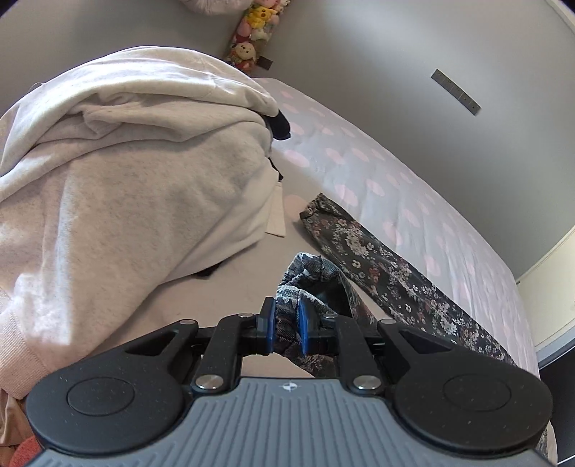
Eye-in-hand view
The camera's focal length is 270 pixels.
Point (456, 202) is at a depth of 1.82 metres.
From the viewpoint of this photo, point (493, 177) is 1.60 metres away.
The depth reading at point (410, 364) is 0.06 metres.
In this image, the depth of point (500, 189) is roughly 1.61 metres.
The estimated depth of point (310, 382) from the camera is 0.06 metres.
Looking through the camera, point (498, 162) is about 1.53 metres away.
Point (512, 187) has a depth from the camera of 1.56 metres.
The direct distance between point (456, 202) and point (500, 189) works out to 0.41 metres.
